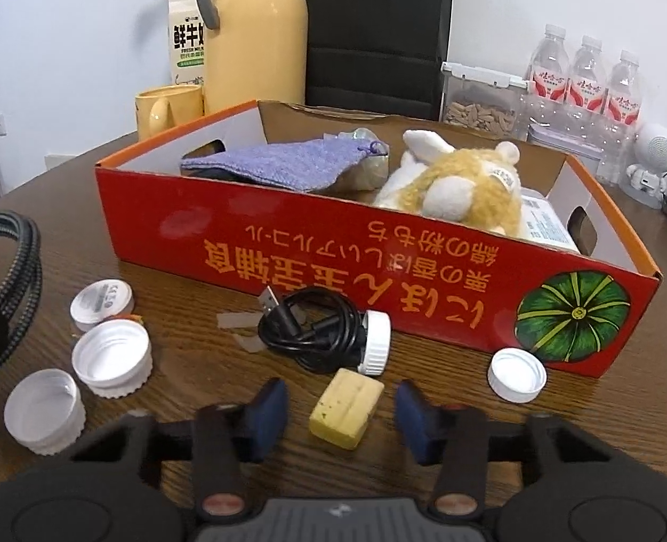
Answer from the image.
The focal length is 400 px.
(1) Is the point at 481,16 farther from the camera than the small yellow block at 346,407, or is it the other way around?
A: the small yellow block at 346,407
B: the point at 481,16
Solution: B
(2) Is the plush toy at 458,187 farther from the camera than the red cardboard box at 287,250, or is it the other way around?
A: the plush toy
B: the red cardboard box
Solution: B
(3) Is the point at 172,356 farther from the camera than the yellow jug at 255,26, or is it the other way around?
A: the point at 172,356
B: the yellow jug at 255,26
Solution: B
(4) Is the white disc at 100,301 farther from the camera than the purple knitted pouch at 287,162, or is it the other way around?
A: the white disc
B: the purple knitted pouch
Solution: B
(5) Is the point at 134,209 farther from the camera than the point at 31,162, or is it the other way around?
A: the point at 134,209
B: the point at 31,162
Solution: B
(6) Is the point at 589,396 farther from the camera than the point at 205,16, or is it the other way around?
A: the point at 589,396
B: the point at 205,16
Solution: B
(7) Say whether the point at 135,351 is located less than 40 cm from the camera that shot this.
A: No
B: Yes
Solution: B
